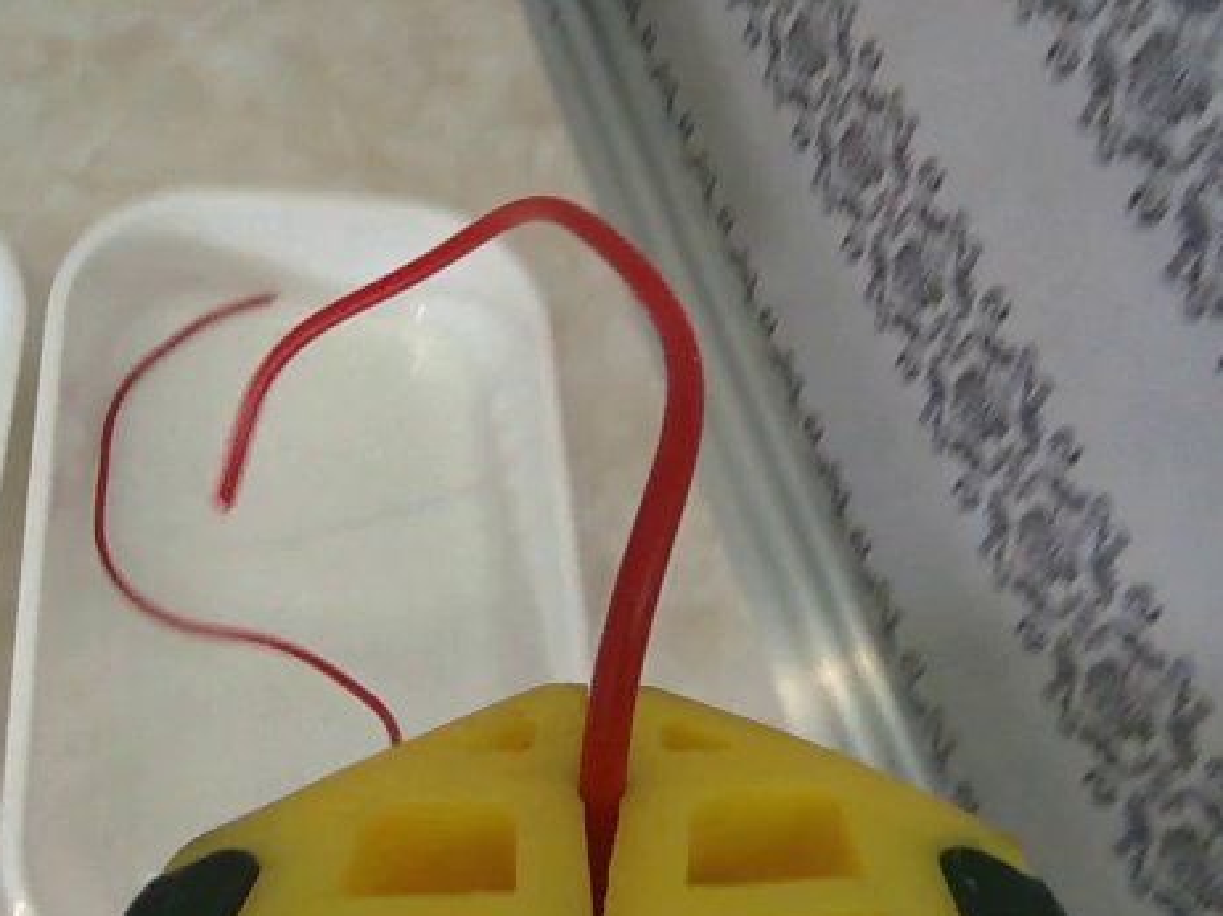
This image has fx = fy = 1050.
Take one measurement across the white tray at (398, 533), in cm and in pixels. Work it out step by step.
Real size: about 16.2 cm
Edges: (25, 572), (580, 605)
Size in pixels = sqrt((580 - 25)^2 + (605 - 572)^2) = 556 px
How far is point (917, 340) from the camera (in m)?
0.437
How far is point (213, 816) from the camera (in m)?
0.331
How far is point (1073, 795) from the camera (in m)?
0.402
